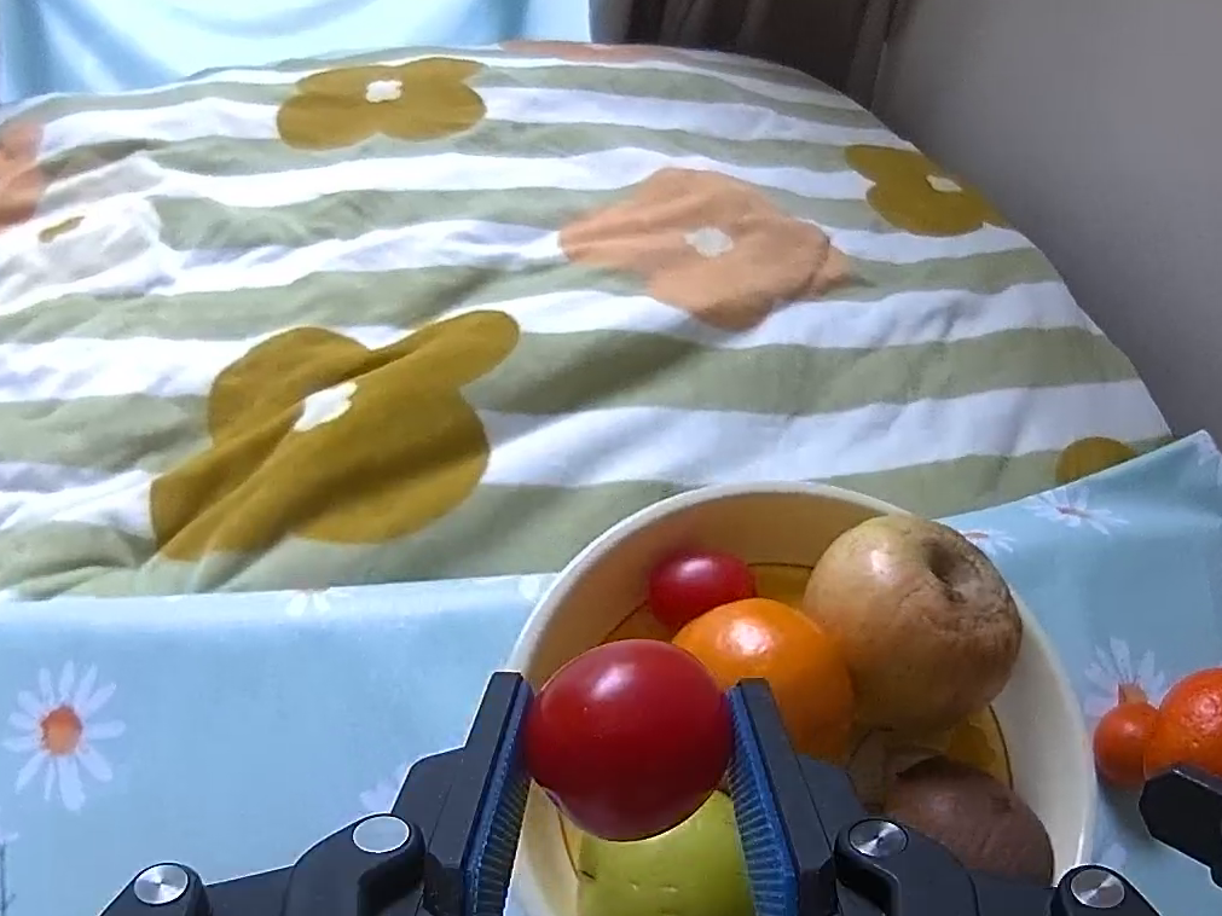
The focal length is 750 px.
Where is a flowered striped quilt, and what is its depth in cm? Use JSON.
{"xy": [411, 314], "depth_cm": 59.8}
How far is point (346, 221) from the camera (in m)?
0.657
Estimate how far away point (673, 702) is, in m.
0.107
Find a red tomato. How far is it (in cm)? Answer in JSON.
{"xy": [626, 735], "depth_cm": 10.3}
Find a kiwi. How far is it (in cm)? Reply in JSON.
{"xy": [976, 816], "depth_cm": 19.0}
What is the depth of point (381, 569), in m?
0.447
